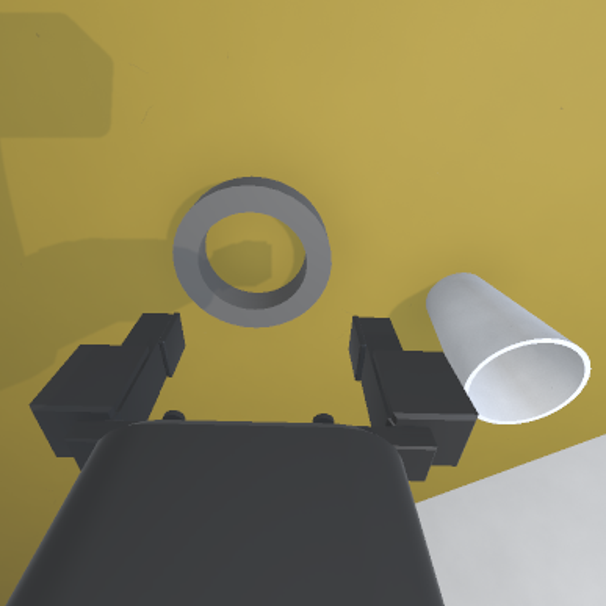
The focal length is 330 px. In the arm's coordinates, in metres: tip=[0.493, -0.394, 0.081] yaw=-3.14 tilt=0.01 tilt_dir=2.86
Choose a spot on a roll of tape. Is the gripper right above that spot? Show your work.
Roll of tape: at (238, 299)
Going straight down, the gripper lands at: (277, 217)
Error right in the picture ≈ -0.030 m
Error up in the picture ≈ -0.062 m
Picture right, in the arm's axes = (cos(yaw), sin(yaw)) = (cos(-3.14), sin(-3.14)) = (-1.000, -0.002)
Picture up, in the arm's axes = (-sin(yaw), cos(yaw)) = (0.002, -1.000)
Move = error right * picture right + error up * picture up = -0.030 * (-1.000, -0.002) + (-0.062) * (0.002, -1.000) = (0.030, 0.062) m
Goal = tip + move = (0.493, -0.394) + (0.030, 0.062) = (0.523, -0.332) m
Distance to move = sqrt(0.030^2 + 0.062^2) = 0.069 m
Lined up (within 0.02 m)? 0.069 >= 0.02, so no
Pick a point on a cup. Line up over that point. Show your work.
Cup: at (497, 329)
Going straight down, the gripper lands at: (277, 217)
Error right in the picture ≈ 0.129 m
Error up in the picture ≈ -0.038 m
Picture right, in the arm's axes = (cos(yaw), sin(yaw)) = (cos(-3.14), sin(-3.14)) = (-1.000, -0.002)
Picture up, in the arm's axes = (-sin(yaw), cos(yaw)) = (0.002, -1.000)
Move = error right * picture right + error up * picture up = 0.129 * (-1.000, -0.002) + (-0.038) * (0.002, -1.000) = (-0.129, 0.038) m
Goal = tip + move = (0.493, -0.394) + (-0.129, 0.038) = (0.364, -0.356) m
Distance to move = sqrt((-0.129)^2 + 0.038^2) = 0.134 m
Lined up to begin with (within 0.02 m)? 0.134 >= 0.02, so no
